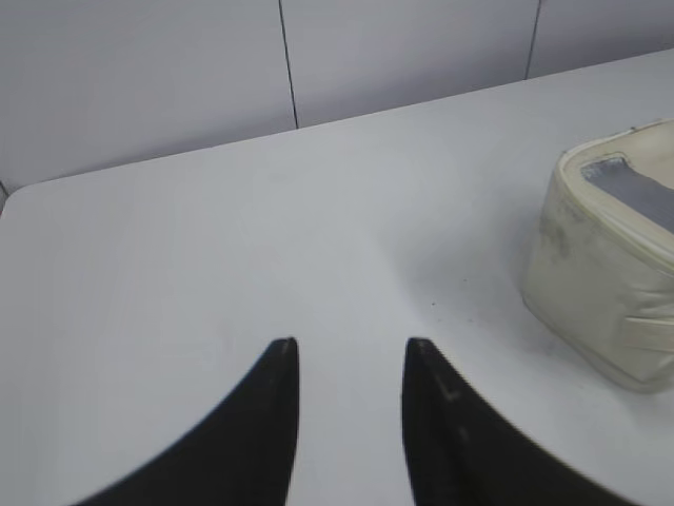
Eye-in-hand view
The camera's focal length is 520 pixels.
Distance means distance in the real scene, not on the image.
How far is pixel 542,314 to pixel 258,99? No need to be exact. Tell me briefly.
My estimate is 45 centimeters.
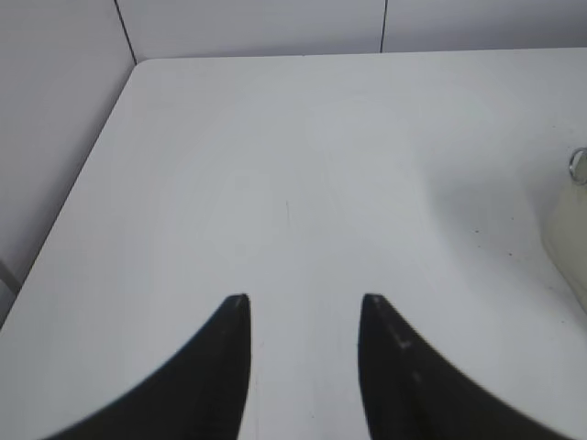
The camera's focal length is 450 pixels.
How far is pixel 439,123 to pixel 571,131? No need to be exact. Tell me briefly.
My estimate is 15 centimeters.
